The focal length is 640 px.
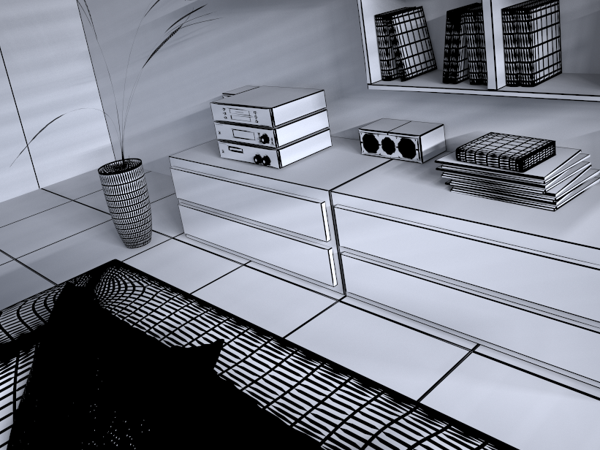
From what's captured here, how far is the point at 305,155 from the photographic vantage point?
112 inches

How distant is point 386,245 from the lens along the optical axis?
2305 mm

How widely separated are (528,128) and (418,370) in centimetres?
97

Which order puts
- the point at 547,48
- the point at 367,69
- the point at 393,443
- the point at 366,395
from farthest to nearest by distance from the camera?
the point at 367,69 → the point at 547,48 → the point at 366,395 → the point at 393,443

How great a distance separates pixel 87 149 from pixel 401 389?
3.54 meters

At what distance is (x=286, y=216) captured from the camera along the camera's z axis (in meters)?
2.68

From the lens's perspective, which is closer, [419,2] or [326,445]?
[326,445]

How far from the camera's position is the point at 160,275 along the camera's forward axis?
3057 millimetres

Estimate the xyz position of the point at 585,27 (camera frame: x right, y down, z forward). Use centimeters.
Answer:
(94, -65, 204)

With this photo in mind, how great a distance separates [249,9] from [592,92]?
190 cm

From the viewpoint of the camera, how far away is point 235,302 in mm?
2720

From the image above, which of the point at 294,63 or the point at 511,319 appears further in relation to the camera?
the point at 294,63

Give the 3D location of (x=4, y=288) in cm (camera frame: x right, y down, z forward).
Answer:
(-142, 30, 320)

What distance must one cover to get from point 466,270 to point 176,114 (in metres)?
2.58

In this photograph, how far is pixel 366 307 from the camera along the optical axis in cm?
252

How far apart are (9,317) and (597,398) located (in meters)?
1.61

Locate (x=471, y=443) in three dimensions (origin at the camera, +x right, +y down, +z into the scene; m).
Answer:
(0.27, 0.34, 1.05)

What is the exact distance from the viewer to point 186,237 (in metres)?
3.42

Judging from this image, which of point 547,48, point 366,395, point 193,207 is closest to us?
point 366,395

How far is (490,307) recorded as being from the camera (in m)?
2.06

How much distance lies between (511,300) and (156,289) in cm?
107

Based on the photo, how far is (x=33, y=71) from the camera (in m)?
4.44
